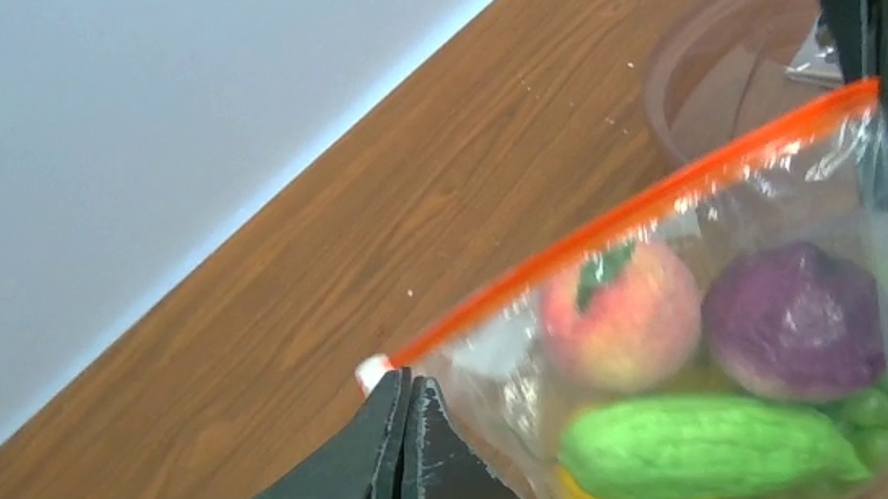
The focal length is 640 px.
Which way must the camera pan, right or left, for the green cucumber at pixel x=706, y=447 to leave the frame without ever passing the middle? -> left
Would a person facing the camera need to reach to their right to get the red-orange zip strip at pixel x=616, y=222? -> no
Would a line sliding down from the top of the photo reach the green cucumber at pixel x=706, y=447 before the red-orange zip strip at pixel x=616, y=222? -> no
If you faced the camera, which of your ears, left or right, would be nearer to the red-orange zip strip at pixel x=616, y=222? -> left
